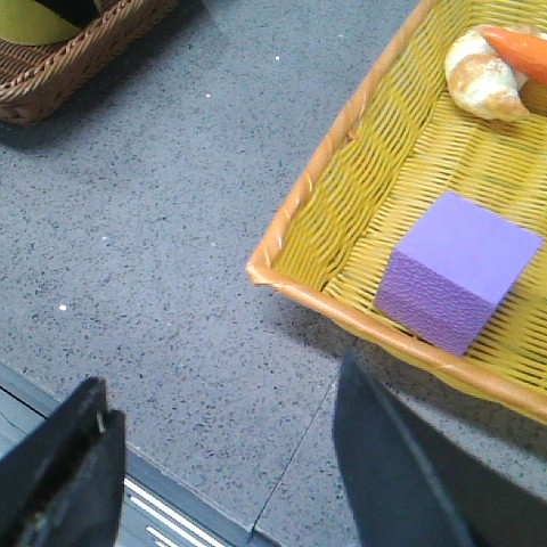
Operator: Which direction, right or left, would you tug the purple block located at (451,270) to get it nearer the middle of the image?
Robot: left
Operator: Would the purple block located at (451,270) get closer to the centre if the camera's view shifted left?
Robot: no
Operator: Would the yellow basket located at (398,147) sit on the right once the photo is rotated through 180 degrees?
Robot: no
